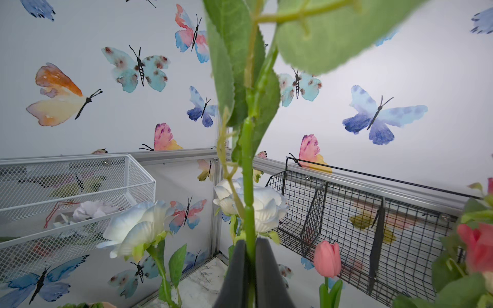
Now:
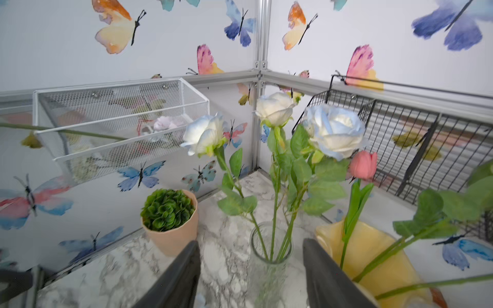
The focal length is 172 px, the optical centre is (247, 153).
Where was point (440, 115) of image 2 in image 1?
[383, 198]
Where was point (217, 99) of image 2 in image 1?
[173, 175]
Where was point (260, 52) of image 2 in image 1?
[221, 132]
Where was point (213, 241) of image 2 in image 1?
out of view
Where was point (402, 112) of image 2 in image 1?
[352, 194]
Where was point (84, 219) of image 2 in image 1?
out of view
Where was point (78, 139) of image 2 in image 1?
out of view
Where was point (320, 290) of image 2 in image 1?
on the gripper
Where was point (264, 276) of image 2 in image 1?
out of view
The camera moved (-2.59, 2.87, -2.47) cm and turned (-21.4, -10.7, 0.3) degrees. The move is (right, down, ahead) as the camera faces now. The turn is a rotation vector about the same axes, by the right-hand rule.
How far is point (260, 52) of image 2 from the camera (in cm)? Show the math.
In image 1: (221, 132)
Lens distortion: small, but non-square pixels can throw off triangulation
Depth by eye: about 59.2 cm
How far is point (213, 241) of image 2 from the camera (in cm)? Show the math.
In image 1: out of view, so can't triangulate
Depth by eye: about 51.9 cm
